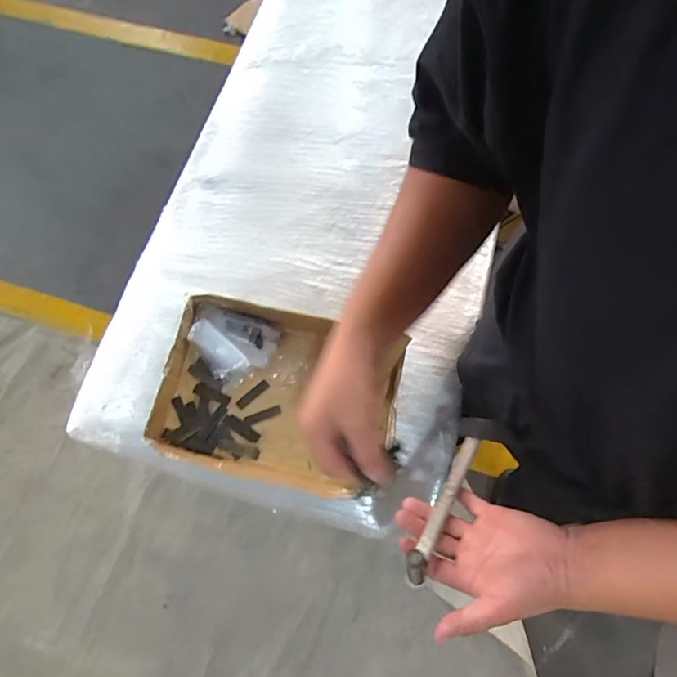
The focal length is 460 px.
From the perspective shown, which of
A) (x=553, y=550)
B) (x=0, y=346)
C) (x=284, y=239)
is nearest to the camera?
(x=553, y=550)

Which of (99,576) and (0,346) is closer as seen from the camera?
(99,576)

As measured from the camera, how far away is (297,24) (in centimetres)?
93.2

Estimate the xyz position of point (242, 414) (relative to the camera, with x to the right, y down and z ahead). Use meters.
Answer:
(-0.147, 0.116, 0.699)

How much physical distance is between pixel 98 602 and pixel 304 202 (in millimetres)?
1262

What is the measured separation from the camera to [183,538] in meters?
1.334

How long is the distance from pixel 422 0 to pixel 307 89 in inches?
12.64

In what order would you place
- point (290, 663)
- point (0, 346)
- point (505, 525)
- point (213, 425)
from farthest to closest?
point (0, 346) > point (290, 663) > point (213, 425) > point (505, 525)

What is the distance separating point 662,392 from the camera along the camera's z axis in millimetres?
259

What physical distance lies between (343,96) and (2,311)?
1381 mm

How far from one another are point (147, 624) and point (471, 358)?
4.003ft

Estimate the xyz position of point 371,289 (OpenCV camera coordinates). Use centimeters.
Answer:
(3.0, -4.5, 41.5)

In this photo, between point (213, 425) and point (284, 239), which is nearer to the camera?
point (213, 425)

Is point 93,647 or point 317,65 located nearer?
point 317,65

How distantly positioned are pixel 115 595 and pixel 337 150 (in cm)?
132.7

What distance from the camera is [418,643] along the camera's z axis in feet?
4.071

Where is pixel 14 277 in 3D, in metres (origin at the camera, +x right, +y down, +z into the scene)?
(-1.229, -0.231, 1.727)

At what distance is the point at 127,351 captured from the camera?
30.15 inches

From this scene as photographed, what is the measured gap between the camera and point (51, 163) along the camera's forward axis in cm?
174.0

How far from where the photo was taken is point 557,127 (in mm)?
251

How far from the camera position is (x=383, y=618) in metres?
1.260

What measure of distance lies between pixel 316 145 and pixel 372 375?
589mm

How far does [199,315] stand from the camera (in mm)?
704
